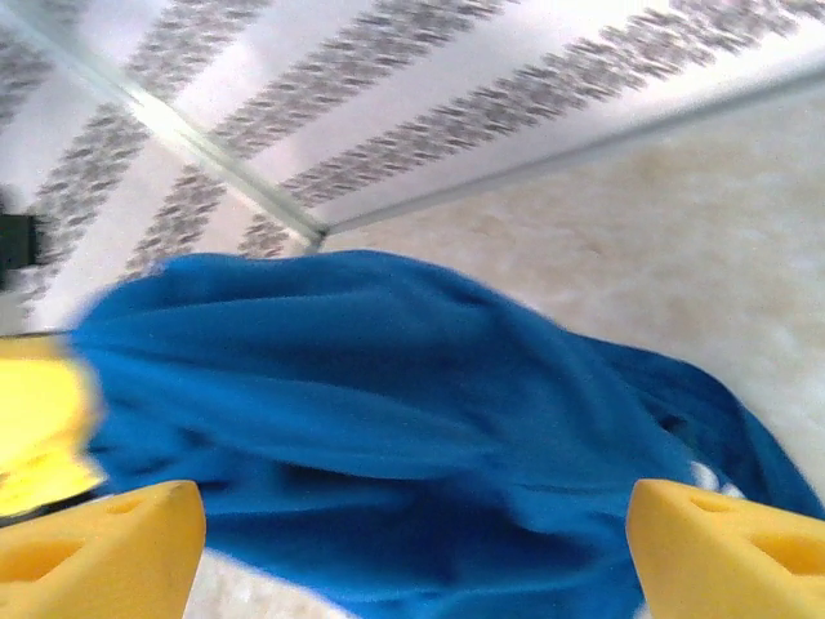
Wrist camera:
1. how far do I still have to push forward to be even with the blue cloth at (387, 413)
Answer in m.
0.049 m
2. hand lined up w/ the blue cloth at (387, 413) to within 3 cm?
yep
